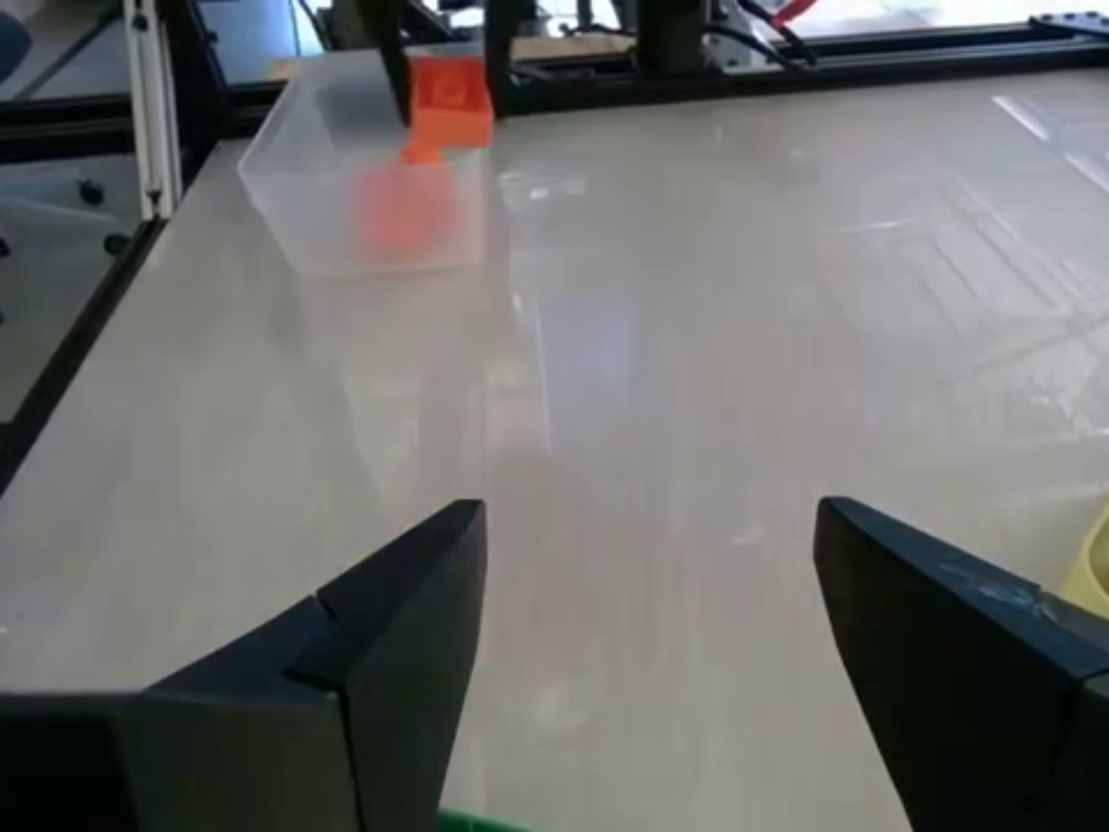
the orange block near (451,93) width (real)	1.2 inches.
